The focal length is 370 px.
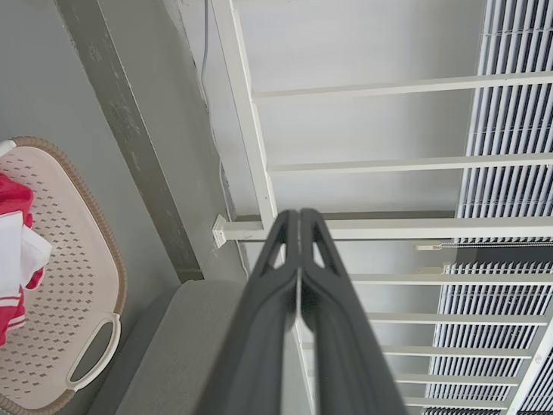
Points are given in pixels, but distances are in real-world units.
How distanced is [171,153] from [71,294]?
1.282 feet

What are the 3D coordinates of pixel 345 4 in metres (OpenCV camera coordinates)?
(0.170, -0.501, 0.880)

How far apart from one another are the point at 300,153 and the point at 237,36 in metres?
0.482

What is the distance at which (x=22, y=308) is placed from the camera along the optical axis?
1.616ft

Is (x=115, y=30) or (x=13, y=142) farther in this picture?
(x=115, y=30)

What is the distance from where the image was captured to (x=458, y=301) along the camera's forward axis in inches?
45.23

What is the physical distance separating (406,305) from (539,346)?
40.6cm

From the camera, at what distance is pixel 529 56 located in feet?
2.260

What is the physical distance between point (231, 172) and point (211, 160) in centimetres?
12.2

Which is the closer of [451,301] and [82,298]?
[82,298]

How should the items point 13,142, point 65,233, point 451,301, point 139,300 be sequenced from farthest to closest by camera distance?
point 451,301, point 139,300, point 65,233, point 13,142

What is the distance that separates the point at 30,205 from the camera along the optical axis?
1.596 feet

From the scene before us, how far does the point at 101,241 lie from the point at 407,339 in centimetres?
117.6

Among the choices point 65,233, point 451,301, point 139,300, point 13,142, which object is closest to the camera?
point 13,142

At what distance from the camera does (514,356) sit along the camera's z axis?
1144 mm

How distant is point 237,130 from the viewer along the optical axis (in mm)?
1098

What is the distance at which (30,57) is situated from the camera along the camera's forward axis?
550mm

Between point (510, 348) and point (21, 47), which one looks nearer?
point (21, 47)

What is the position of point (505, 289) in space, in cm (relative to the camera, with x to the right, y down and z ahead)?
(69.1, 24.9, 108.6)

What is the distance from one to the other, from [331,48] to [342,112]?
0.594 feet

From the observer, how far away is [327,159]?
3.768 feet

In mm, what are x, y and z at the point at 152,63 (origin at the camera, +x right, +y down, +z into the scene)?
(-258, -299, 755)

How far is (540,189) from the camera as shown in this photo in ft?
2.861
